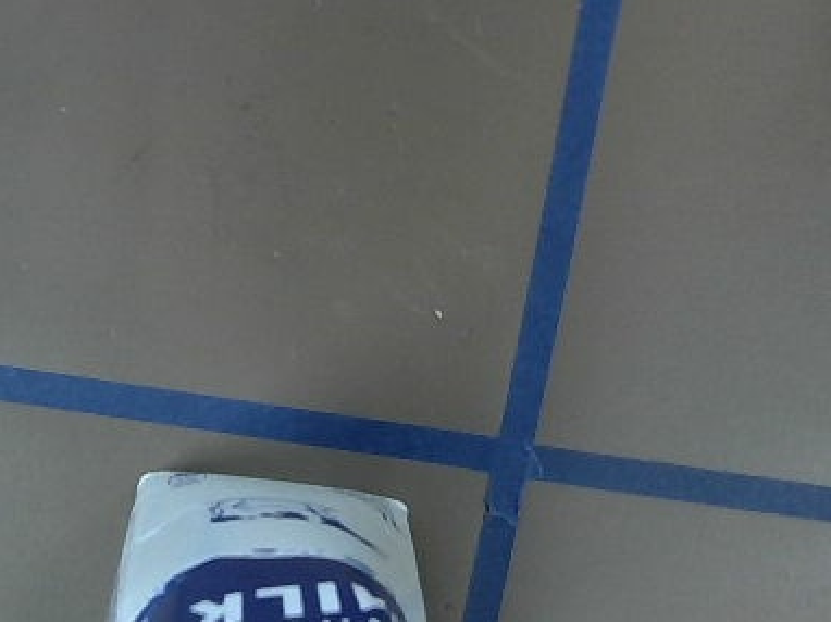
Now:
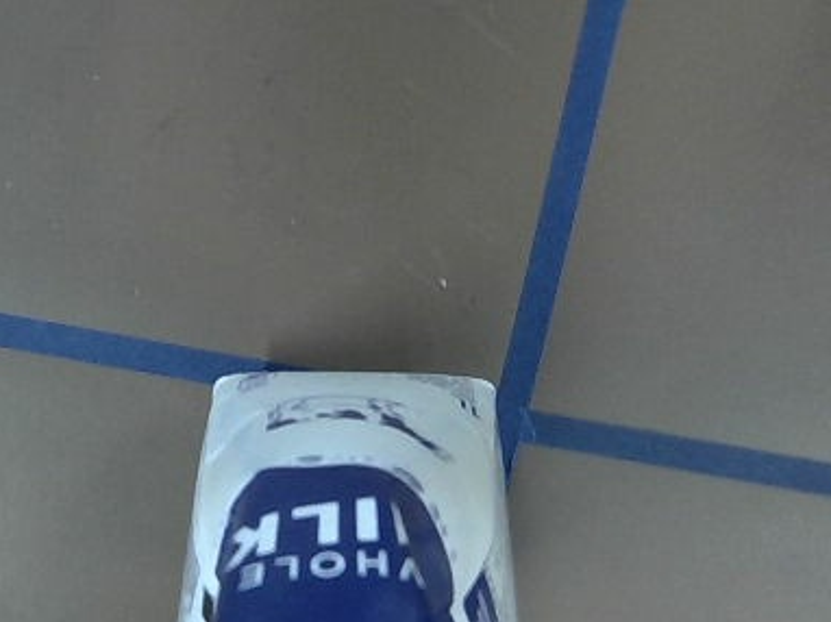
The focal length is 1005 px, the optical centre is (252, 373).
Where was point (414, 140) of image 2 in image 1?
[402, 164]
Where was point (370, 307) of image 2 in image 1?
[362, 342]
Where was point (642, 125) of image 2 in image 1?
[643, 141]
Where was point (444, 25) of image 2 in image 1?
[430, 42]
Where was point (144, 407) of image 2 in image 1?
[125, 456]
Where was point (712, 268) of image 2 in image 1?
[722, 290]
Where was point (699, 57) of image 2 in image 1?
[699, 68]
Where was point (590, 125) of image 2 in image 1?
[587, 142]
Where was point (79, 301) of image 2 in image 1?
[52, 345]
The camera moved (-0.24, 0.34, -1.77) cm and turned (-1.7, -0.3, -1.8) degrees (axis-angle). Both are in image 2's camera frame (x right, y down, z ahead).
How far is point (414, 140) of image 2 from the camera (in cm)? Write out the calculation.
Same point in image 1: (402, 164)
Lens distortion: small
Without the rotation = (402, 164) rotated by (1.7, 0.3, 1.8) degrees = (415, 137)
Parallax in y = 137 − 140 = -3 px, too small to triangulate
Estimated depth ≈ 28.1 cm
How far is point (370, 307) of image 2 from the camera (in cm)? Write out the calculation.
Same point in image 1: (362, 342)
Lens distortion: small
Without the rotation = (362, 342) rotated by (1.7, 0.3, 1.8) degrees = (369, 316)
Parallax in y = 316 − 307 = 9 px, too small to triangulate
Estimated depth ≈ 29.1 cm
